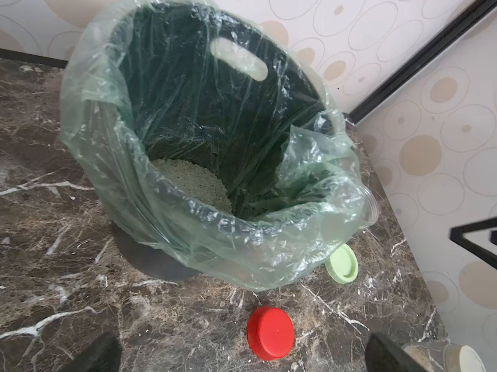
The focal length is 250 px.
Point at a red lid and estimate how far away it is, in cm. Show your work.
Position in the image: (270, 327)
Endpoints: (247, 333), (294, 333)
Apparent span = 294 − 247 = 47 px
True span ≈ 7.2 cm
Distance from the camera = focal length × true span ÷ apparent span = 250 × 7.2 ÷ 47 = 38.3 cm
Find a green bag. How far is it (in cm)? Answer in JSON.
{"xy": [167, 91], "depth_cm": 27.1}
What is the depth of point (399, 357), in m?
0.074
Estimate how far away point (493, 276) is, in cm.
58.1
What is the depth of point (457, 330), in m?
0.644
